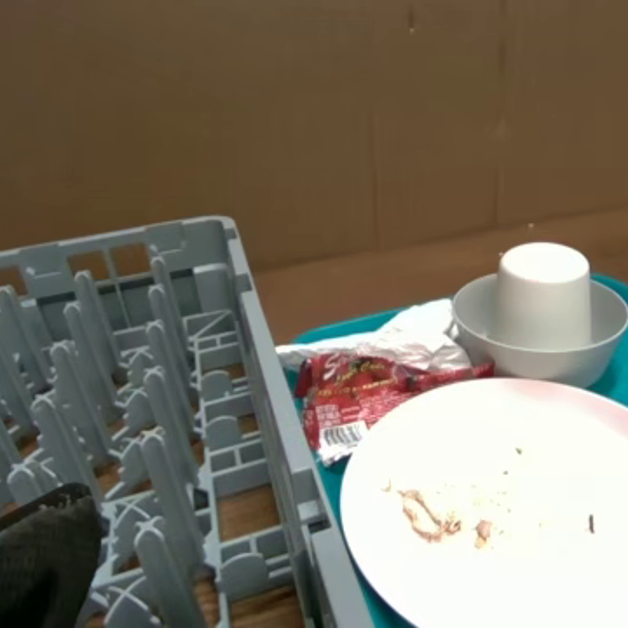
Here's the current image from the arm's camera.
(1) Moving left or right — which one takes the gripper toward the red wrapper?
Solution: Left
(2) Which direction, right or left, takes the gripper closer to the plate located at [536, 445]?
Solution: Right
(3) Hey, the gripper's getting a bit close to the small bowl located at [571, 367] — which way should it scoot sideways to line up?
Solution: Right
(4) Would the white cup be to the right of the fingers in this picture? Return a boolean.
Solution: True
(5) Picture-wise, does getting the white cup to the plate located at [536, 445] require moving it down or up?
Solution: Down
